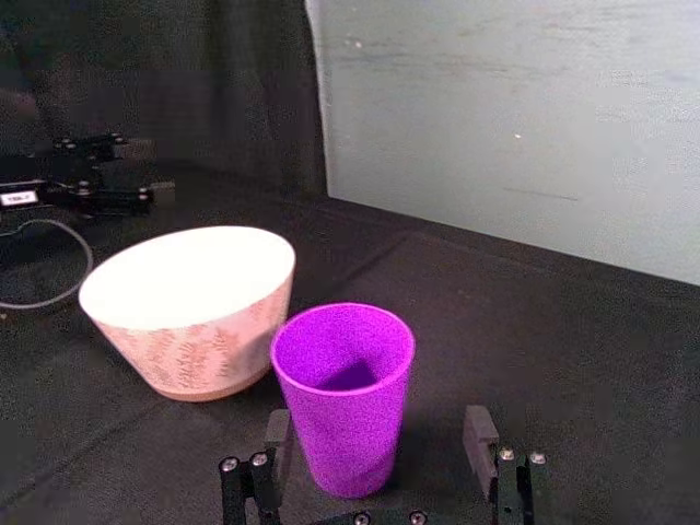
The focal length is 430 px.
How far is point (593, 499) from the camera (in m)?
0.220
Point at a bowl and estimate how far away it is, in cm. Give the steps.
Pixel: (196, 343)
Endpoints: (106, 338), (289, 292)
Span in pixels = sqrt((289 - 106)^2 + (338 - 292)^2) = 189 px
Actual span: about 10.8 cm
Depth = focal length * actual span / span in pixels = 430 * 10.8 / 189 = 24.6 cm
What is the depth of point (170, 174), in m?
0.758
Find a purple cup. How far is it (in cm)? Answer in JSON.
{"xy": [340, 394], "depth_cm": 16.8}
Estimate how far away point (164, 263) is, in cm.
32.8
